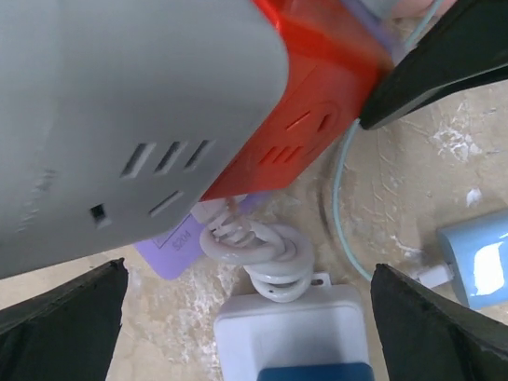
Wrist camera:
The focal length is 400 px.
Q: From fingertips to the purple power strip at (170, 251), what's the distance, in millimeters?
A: 65 mm.
